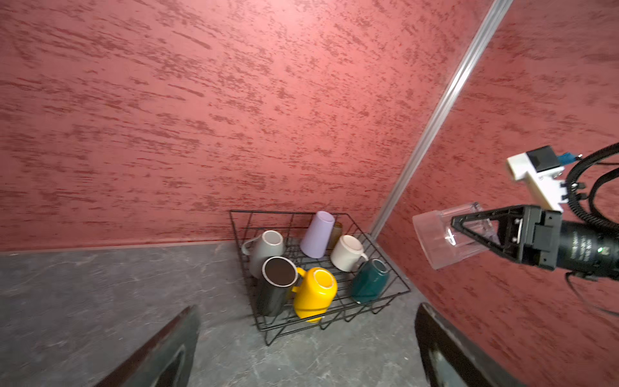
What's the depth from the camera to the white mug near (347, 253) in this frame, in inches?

Approximately 27.0in.

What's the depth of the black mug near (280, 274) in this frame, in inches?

Approximately 19.0in.

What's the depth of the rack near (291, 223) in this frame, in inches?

Approximately 31.1in.

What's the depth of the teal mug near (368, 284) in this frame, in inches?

Approximately 23.6in.

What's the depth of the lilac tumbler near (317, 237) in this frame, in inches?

Approximately 27.1in.

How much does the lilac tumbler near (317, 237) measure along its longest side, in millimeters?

I'd put the lilac tumbler near (317, 237) at 146mm.

